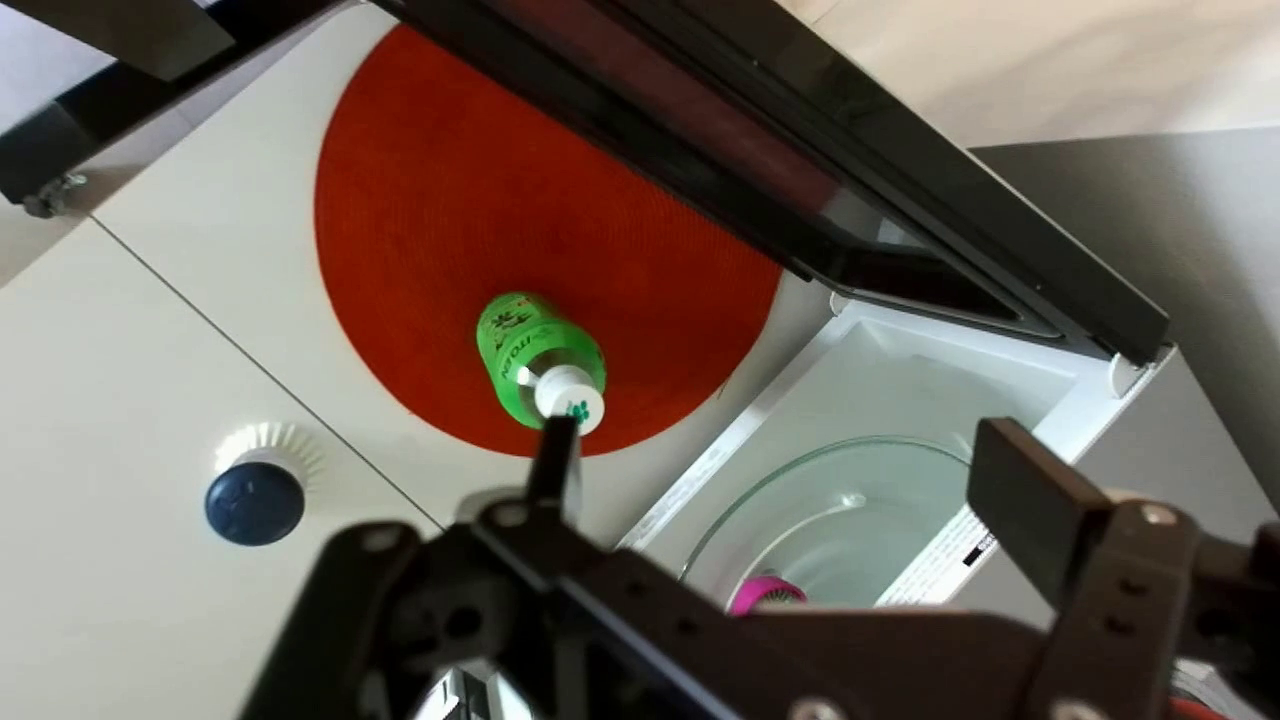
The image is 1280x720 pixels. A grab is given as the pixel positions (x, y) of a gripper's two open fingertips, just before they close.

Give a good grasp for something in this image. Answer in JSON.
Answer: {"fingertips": [[200, 470], [319, 511]]}

